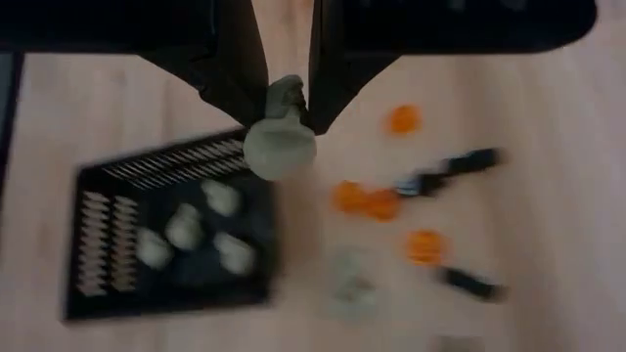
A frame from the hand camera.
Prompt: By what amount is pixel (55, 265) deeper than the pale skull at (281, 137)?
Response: approx. 18.5 cm

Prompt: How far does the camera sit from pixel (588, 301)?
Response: approx. 18.1 cm

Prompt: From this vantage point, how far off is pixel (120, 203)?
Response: approx. 26.3 cm

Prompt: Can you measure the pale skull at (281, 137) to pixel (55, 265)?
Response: approx. 30.8 cm

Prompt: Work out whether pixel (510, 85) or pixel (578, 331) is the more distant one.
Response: pixel (510, 85)

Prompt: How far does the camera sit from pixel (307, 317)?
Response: approx. 22.0 cm

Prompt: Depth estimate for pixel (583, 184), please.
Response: approx. 19.5 cm

